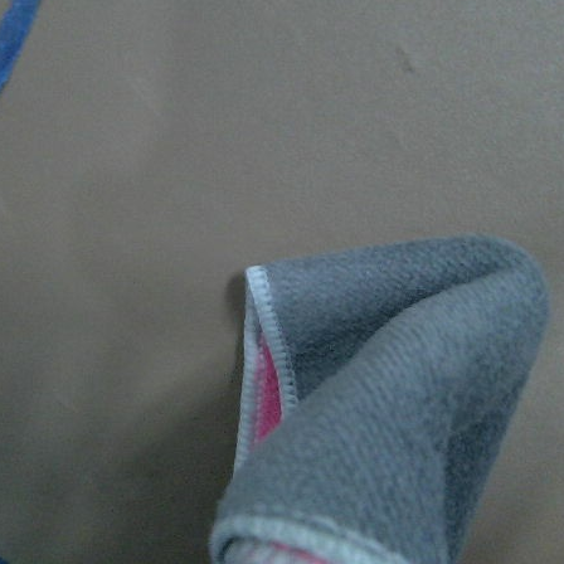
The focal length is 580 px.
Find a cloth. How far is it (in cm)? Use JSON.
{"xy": [403, 344], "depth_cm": 12.1}
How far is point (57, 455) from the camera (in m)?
0.214
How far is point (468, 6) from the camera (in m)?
0.156
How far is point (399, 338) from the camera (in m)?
0.123
